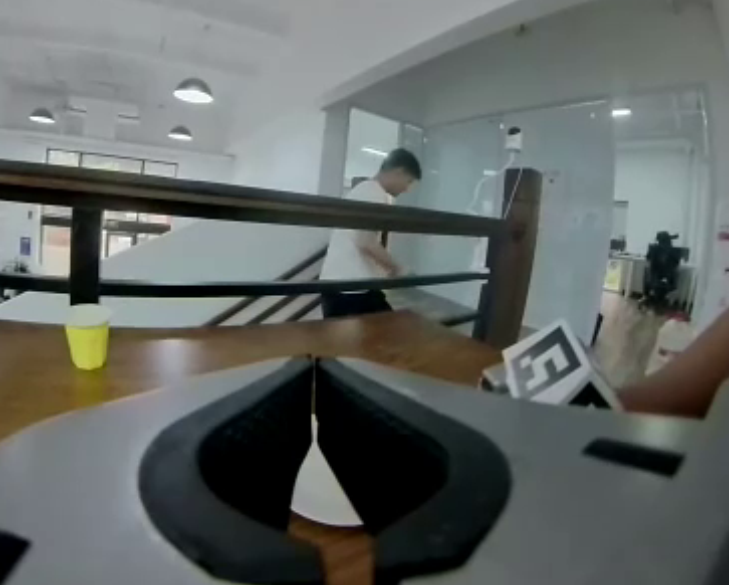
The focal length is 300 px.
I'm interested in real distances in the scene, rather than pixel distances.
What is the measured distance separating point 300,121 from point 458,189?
90.00 inches

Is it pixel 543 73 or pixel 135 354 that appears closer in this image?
pixel 135 354

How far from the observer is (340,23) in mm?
2214

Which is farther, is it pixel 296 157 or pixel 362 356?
pixel 296 157

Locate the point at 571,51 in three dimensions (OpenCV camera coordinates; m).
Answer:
(2.133, -2.108, 2.099)

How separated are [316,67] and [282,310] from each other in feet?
8.511

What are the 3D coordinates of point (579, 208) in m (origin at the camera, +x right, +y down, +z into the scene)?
(2.179, -0.713, 2.732)

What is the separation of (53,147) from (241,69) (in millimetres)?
3978

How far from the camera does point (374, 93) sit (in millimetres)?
3273

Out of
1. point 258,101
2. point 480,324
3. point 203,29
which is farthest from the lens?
point 258,101

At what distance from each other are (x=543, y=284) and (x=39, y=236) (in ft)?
26.346

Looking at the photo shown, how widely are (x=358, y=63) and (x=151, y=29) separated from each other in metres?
3.363

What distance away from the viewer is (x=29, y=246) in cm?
363.9

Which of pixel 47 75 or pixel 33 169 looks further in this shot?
pixel 47 75

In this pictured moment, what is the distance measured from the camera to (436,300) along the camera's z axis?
402.8 cm

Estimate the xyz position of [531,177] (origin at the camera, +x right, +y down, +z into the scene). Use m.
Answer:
(0.834, -0.512, 1.353)

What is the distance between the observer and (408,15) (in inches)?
63.19

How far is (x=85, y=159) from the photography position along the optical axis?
373.8cm

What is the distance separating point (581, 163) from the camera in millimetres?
2613

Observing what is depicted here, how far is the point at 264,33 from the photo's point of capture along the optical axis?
2939mm

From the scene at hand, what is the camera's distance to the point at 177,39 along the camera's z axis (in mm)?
2815

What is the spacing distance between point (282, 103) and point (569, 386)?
426.6 centimetres

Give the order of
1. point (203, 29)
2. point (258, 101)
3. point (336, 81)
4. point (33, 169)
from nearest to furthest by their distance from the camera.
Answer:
point (33, 169)
point (336, 81)
point (203, 29)
point (258, 101)
